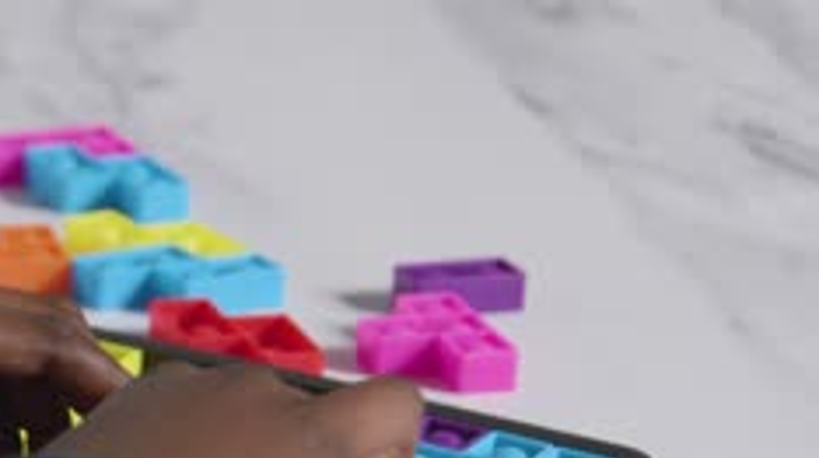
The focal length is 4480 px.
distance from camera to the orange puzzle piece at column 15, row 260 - 122 centimetres
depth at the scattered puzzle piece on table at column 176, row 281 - 121 centimetres
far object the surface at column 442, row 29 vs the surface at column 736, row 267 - the surface at column 442, row 29
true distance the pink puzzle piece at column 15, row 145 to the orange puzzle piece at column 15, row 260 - 11 centimetres
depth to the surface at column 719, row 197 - 129 centimetres
